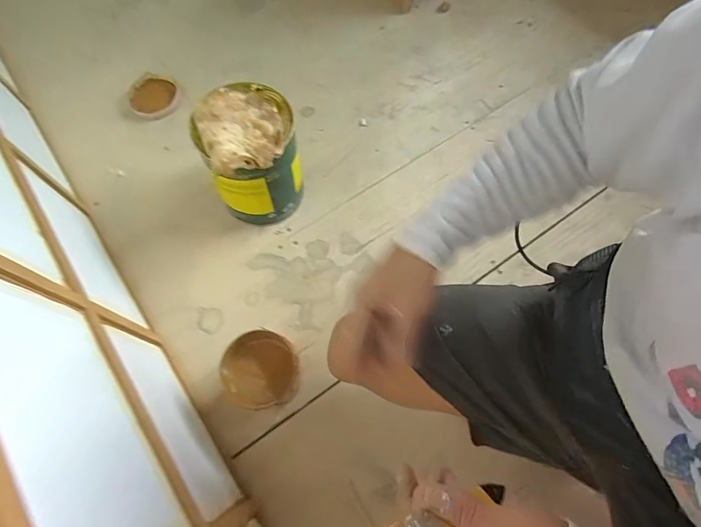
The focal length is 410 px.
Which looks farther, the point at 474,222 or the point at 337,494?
the point at 337,494

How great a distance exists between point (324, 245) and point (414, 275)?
18.08 inches

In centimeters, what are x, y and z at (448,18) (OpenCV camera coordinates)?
(23.9, -60.1, 101.1)

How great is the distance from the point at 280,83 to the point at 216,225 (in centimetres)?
37.2

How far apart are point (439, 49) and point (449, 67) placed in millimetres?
56

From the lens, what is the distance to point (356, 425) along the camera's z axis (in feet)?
2.230

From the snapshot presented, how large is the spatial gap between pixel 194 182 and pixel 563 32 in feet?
3.237

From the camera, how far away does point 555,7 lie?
107.6 centimetres

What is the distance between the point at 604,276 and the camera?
400 mm

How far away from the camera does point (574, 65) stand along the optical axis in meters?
0.949

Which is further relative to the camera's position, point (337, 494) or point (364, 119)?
point (364, 119)

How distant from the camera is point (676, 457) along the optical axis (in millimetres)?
275

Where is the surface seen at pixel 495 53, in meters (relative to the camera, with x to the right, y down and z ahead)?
(0.335, -0.485, 0.953)

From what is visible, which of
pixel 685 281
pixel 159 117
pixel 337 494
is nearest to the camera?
pixel 685 281

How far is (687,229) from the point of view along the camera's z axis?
0.730ft

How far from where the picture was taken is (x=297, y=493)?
0.630 metres

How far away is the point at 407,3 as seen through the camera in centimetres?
103.1

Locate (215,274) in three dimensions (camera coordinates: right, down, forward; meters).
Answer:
(-0.256, 0.021, 0.778)

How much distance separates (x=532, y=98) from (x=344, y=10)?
19.48 inches

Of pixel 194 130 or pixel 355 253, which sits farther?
pixel 355 253

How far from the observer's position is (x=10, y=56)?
2.897ft

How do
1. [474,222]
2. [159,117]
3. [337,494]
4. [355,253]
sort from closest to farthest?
1. [474,222]
2. [337,494]
3. [355,253]
4. [159,117]

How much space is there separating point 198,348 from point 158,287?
14.5 centimetres
